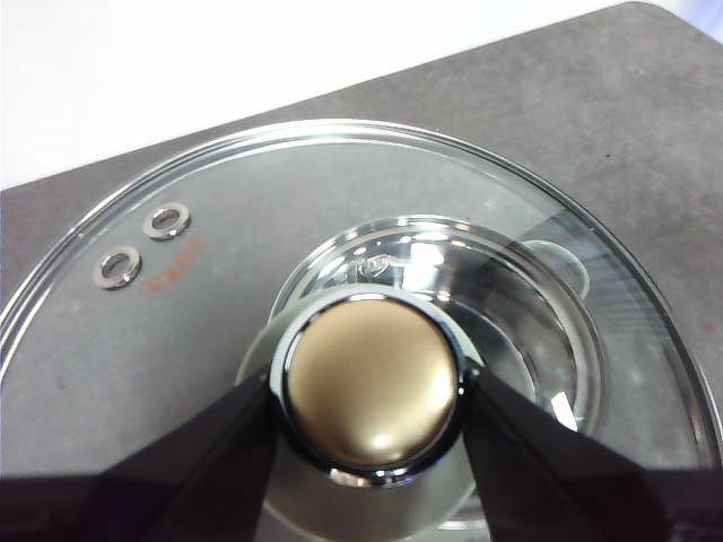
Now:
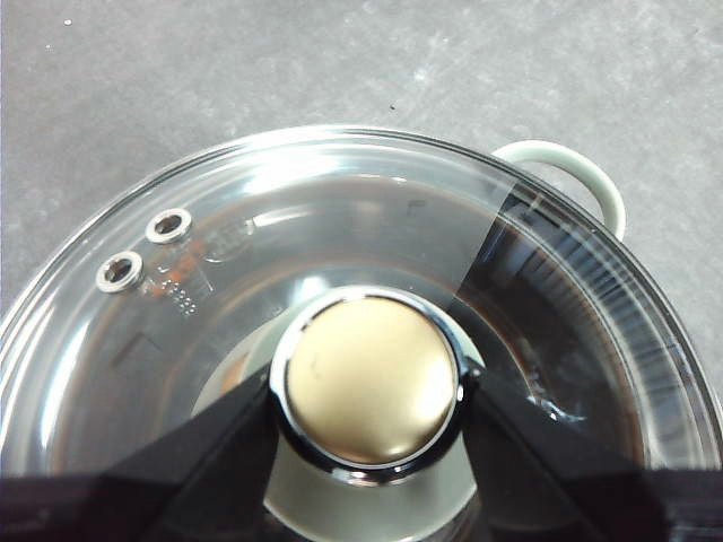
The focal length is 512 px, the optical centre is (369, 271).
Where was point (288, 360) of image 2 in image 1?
moved
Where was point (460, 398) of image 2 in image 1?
moved
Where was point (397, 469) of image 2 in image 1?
moved
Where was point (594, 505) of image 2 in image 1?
on the gripper
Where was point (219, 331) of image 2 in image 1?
hidden
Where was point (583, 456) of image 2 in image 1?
on the gripper
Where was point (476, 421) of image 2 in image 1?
on the gripper
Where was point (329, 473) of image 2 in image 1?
moved
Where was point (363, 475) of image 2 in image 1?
moved
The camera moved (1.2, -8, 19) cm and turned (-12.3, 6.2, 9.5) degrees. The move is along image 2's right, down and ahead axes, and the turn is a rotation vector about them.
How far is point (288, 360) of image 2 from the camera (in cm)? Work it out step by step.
In image 1: it moved, so can't triangulate
Depth by eye: about 11.2 cm
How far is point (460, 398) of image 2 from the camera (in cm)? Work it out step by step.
In image 1: it moved, so can't triangulate
Depth by eye: about 11.6 cm
